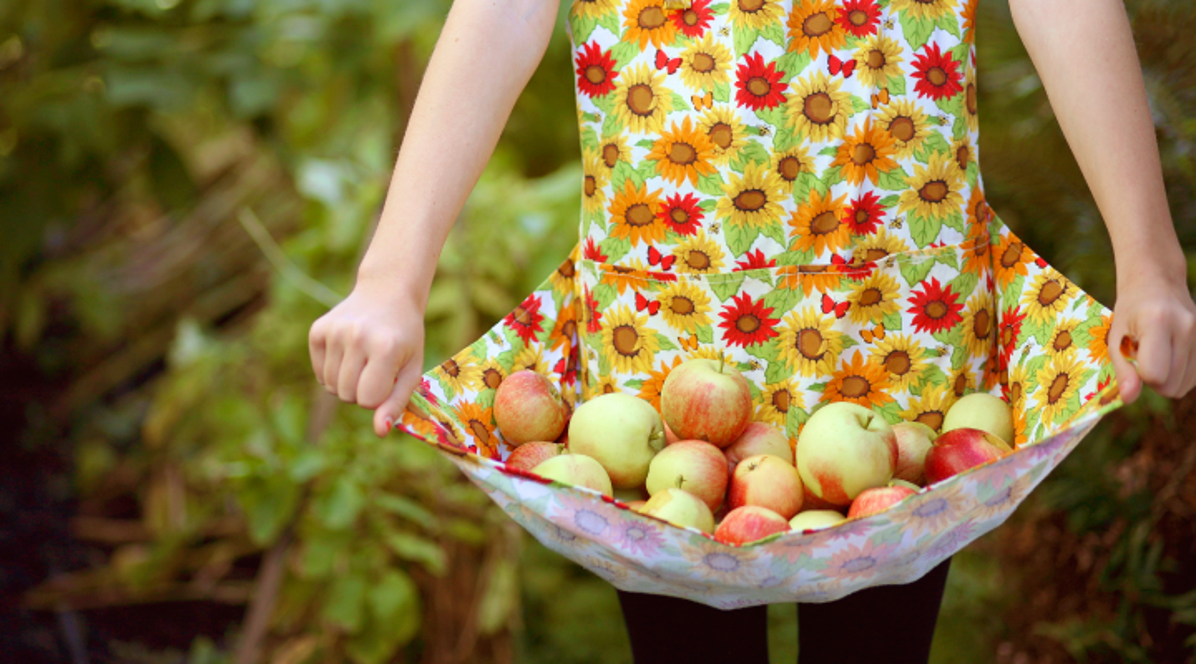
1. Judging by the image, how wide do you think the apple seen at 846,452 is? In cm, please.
Best guess: 7.0 cm.
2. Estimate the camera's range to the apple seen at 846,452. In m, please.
About 0.882 m.
